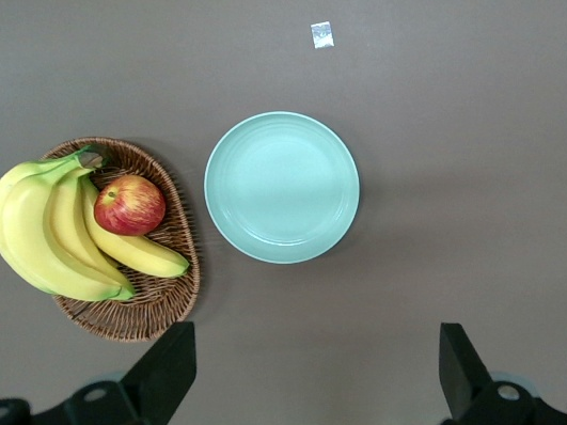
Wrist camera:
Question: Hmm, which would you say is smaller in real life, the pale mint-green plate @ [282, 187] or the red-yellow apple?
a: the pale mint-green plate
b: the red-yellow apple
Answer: b

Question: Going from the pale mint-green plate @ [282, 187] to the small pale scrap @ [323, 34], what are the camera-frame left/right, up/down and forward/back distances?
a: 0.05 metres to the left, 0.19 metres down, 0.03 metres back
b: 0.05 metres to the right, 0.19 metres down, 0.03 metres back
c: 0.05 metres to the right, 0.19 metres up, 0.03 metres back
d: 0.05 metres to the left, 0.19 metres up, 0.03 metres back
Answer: c

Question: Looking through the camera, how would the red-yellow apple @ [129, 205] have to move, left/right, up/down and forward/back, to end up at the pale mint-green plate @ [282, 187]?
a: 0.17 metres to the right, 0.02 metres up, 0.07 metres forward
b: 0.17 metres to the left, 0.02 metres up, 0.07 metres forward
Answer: a

